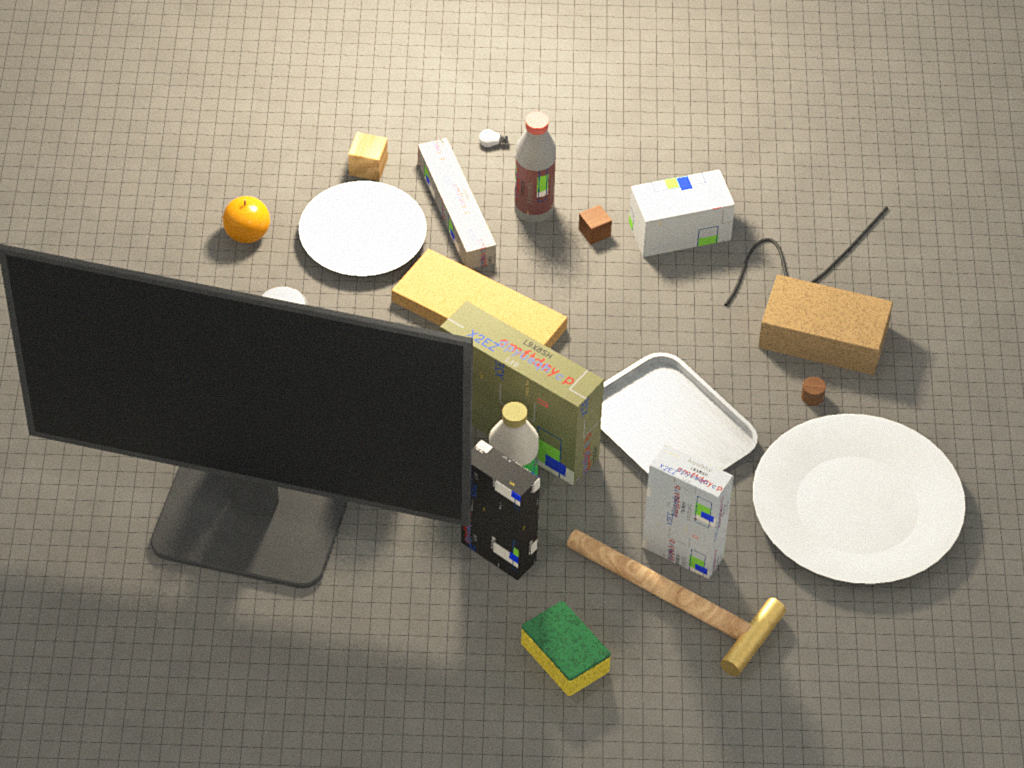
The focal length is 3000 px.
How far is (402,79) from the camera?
4231 millimetres

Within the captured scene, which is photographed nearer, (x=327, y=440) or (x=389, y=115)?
(x=327, y=440)

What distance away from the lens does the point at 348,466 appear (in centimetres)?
359.3

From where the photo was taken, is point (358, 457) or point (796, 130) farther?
point (796, 130)

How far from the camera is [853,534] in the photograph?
3.737 metres

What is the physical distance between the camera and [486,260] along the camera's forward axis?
13.140ft

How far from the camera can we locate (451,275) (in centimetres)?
396.9

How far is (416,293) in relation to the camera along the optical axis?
3.948m

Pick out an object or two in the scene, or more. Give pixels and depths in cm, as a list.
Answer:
- box [459,284]: 396.0 cm

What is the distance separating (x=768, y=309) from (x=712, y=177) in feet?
0.741

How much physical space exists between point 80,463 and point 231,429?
0.290 meters

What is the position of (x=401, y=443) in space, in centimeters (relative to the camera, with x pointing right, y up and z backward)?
(-13.0, -7.0, -353.4)

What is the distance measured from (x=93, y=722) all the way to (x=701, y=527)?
0.762 meters

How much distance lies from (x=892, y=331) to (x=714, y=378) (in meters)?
0.253

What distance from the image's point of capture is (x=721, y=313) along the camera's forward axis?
156.22 inches

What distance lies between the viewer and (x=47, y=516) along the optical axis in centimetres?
373.5

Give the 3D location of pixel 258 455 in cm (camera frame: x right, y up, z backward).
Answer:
(-30.6, -8.6, -362.0)
